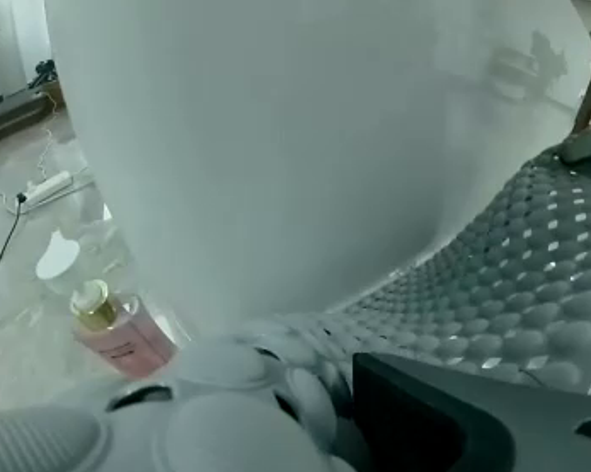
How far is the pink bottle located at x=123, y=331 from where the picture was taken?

Close to 21.6 cm.

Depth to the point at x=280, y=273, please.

Its depth is about 33.0 cm.

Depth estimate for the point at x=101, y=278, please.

Close to 48.8 cm.

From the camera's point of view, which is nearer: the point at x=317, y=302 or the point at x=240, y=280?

The point at x=240, y=280, I think.

